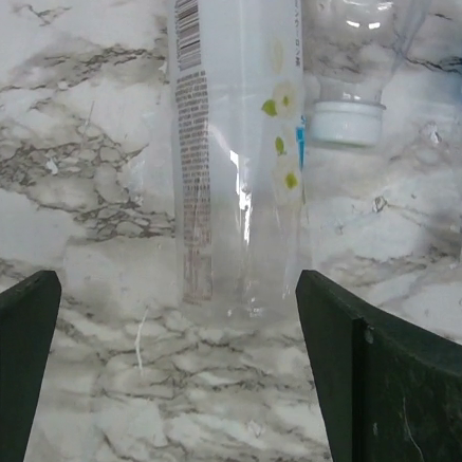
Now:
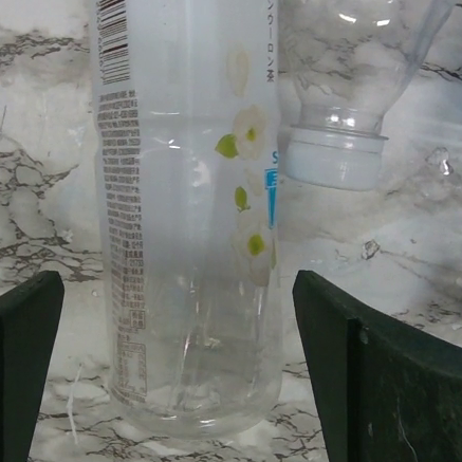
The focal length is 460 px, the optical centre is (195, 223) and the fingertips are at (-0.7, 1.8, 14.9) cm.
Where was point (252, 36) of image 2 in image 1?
[284, 34]
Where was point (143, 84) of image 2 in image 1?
[210, 65]
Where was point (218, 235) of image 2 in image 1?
[263, 171]
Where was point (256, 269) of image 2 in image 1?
[291, 199]
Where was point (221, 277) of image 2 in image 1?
[266, 203]
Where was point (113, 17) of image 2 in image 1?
[188, 24]
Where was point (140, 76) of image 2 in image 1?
[208, 60]
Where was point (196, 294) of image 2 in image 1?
[248, 216]
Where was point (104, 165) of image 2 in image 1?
[179, 128]
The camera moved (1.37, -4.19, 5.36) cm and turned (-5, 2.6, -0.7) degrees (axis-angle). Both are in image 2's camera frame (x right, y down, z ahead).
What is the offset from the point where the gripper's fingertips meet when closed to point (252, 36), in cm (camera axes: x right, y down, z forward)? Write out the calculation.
Match in image 1: (284, 34)
Lens distortion: small
With the camera's turn undone = (284, 34) rotated by (5, -2.6, 0.7) degrees = (268, -12)
Disparity in y = -12 - 36 = -48 px
Pixels from centre = -12 - 223 = -235 px
Depth = (focal length × move down - pixels from centre × move ahead) / disparity = (460 × (-4.19) - (-235) × 5.36) / (-48) = (-1927.4 - (-1259.6)) / (-48) = -667.8 / (-48) = 13.9 cm
Right of the camera = (x - centre x) × depth / focal length = (252 - 195) × 13.9 / 460 = 1.7 cm
Down from the camera = (y - centre y) × depth / focal length = (36 - 223) × 13.9 / 460 = -5.7 cm
Offset = (right, down, depth) - fingertips = (1.7, -5.7, 13.9) - (-0.7, 1.8, 14.9) = (2.4, -7.5, -1.0) cm
Between the fingers? no
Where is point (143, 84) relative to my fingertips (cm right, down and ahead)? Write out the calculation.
Match in image 1: (210, 65)
Lens distortion: small
With the camera's turn undone = (210, 65) rotated by (5, -2.6, 0.7) degrees = (192, 19)
Disparity in y = 19 - 84 = -65 px
Pixels from centre = 19 - 223 = -204 px
Depth = (focal length × move down - pixels from centre × move ahead) / disparity = (460 × (-4.19) - (-204) × 5.36) / (-65) = (-1927.4 - (-1093.44)) / (-65) = -833.96 / (-65) = 12.8 cm
Right of the camera = (x - centre x) × depth / focal length = (143 - 195) × 12.8 / 460 = -1.4 cm
Down from the camera = (y - centre y) × depth / focal length = (84 - 223) × 12.8 / 460 = -3.9 cm
Offset = (right, down, depth) - fingertips = (-1.4, -3.9, 12.8) - (-0.7, 1.8, 14.9) = (-0.7, -5.7, -2.1) cm
Between the fingers? no
